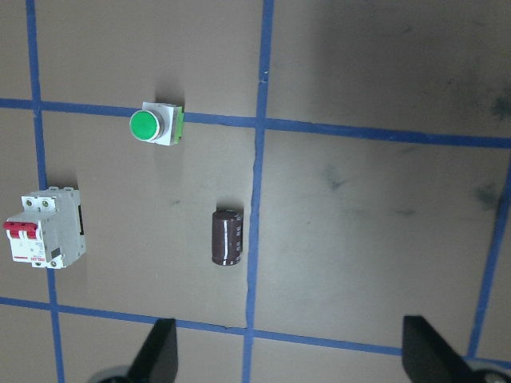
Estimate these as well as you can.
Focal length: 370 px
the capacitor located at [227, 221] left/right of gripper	left
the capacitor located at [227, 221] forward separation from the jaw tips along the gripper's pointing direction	0.21 metres
